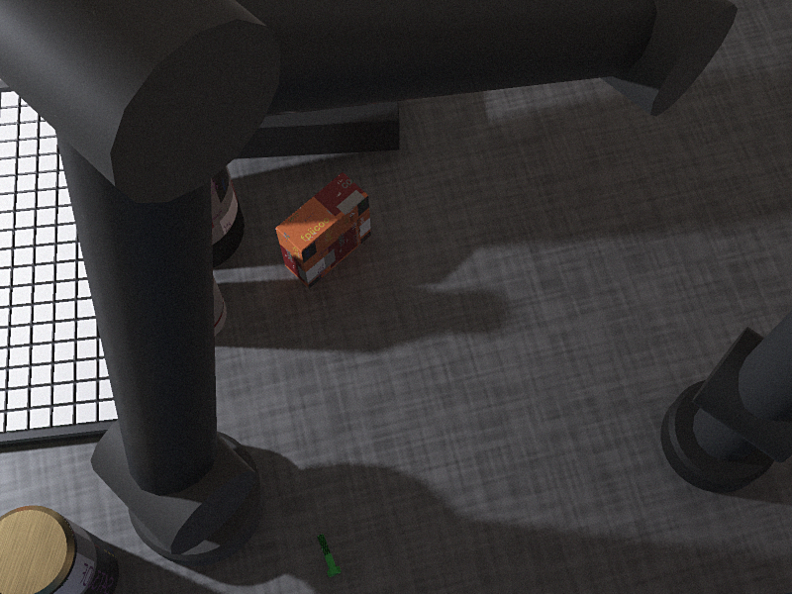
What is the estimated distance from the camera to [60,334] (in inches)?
33.37

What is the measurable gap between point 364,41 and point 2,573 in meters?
0.462

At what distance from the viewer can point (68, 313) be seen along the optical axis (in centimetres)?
85.5

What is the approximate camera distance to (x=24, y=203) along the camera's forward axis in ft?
2.950

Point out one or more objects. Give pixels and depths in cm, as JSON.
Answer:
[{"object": "box", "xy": [325, 230], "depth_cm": 82.0}]

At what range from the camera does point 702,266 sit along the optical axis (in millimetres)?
887

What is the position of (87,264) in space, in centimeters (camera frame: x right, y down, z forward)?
(-14.3, -1.5, 45.9)

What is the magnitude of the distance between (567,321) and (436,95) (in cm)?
42.0

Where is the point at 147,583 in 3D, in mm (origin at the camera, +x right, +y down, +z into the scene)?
(-197, 227, 780)

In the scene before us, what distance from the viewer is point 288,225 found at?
82.2 centimetres

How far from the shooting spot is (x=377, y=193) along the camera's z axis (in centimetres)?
92.0

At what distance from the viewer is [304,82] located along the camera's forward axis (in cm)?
40.1

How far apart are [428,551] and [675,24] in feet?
1.456

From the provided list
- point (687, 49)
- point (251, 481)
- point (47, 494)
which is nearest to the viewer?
point (687, 49)

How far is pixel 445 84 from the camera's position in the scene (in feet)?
1.546

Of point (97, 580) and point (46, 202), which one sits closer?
point (97, 580)

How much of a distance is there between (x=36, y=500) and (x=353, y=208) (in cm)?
35.5

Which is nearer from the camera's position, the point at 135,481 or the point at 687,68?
the point at 687,68
